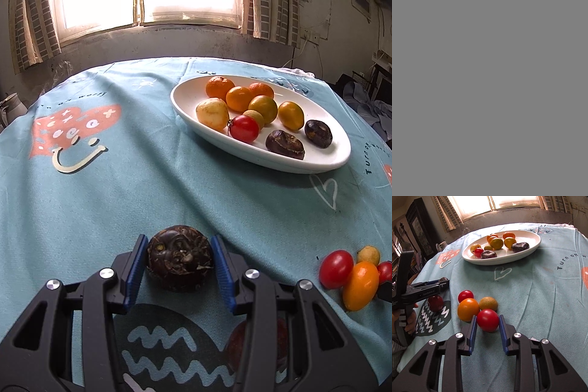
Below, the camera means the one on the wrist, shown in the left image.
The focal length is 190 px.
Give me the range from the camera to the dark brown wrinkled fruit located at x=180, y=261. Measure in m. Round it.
Looks like 0.10m.
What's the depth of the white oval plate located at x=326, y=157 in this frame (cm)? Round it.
It's 19cm away.
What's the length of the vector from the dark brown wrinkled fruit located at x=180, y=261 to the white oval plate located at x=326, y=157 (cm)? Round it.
Estimated: 22cm.
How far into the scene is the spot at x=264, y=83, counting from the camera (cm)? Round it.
Around 29cm.
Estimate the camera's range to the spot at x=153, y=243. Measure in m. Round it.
The depth is 0.11m.
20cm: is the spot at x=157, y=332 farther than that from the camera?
Nope
